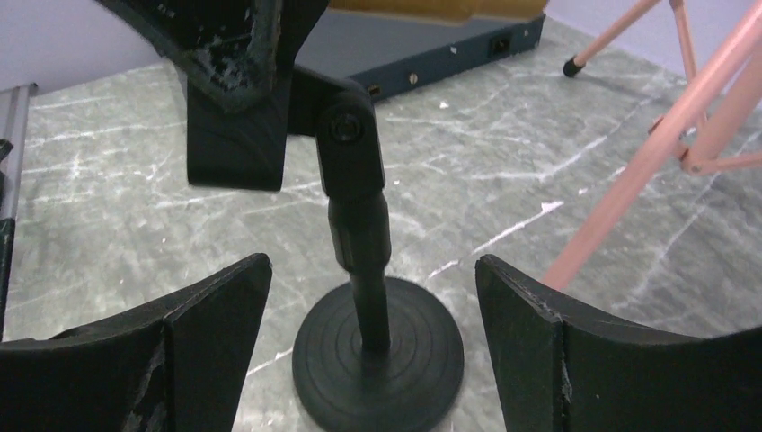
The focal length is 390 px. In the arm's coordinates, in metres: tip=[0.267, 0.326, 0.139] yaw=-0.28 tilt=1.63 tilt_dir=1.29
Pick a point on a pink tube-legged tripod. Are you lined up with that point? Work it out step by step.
Pink tube-legged tripod: at (737, 58)
Spot straight below the gripper: (390, 381)
Gap right in the picture ≈ 0.169 m
Gap up in the picture ≈ 0.087 m
Picture right, in the arm's axes = (cos(yaw), sin(yaw)) = (cos(-0.28), sin(-0.28)) = (0.961, -0.276)
Picture up, in the arm's axes = (-sin(yaw), cos(yaw)) = (0.276, 0.961)
Move = gap right * picture right + gap up * picture up = 0.169 * (0.961, -0.276) + 0.087 * (0.276, 0.961) = (0.186, 0.037) m
Target = tip + move = (0.267, 0.326) + (0.186, 0.037) = (0.453, 0.363) m
Distance to move = sqrt(0.186^2 + 0.037^2) = 0.190 m
Lined up (within 0.02 m)? 0.190 >= 0.02, so no
